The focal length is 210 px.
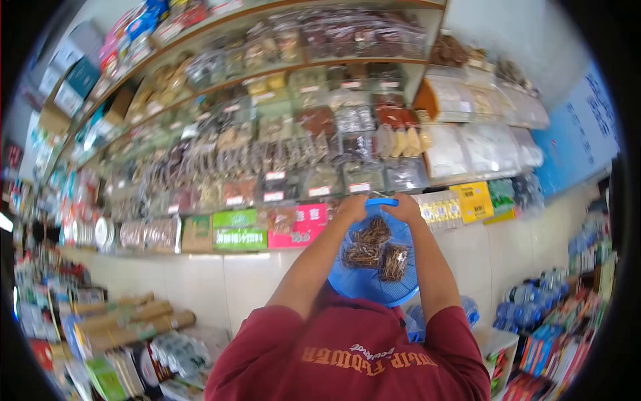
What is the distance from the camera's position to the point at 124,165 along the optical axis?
1177mm

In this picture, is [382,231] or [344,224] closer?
[344,224]

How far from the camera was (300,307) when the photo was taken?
38.3 cm

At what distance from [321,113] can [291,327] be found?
998 millimetres

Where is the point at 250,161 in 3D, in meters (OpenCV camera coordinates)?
(-0.270, -0.194, 0.863)

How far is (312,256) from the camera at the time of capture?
46.6 cm

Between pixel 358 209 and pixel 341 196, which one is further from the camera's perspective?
pixel 341 196

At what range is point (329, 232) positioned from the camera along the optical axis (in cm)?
52.1

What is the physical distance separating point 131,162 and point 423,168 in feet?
6.478

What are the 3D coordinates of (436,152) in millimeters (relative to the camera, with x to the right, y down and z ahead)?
(644, -272, 893)

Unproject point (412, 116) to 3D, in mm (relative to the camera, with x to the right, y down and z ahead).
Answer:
(508, -450, 881)

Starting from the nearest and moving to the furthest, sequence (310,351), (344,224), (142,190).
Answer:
(310,351), (344,224), (142,190)

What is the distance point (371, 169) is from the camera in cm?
93.2

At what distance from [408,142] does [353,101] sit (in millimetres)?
327

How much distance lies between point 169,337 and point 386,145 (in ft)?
6.394

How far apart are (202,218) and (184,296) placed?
1.310 meters

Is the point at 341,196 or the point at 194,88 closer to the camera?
the point at 194,88

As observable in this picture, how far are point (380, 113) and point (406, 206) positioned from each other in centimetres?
55.5

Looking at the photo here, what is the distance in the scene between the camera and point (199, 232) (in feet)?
3.364

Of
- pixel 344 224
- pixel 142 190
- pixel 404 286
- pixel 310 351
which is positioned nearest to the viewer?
pixel 310 351

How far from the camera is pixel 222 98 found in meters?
0.922

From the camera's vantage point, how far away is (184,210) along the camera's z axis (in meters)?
1.001

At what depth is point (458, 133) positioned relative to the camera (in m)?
0.893
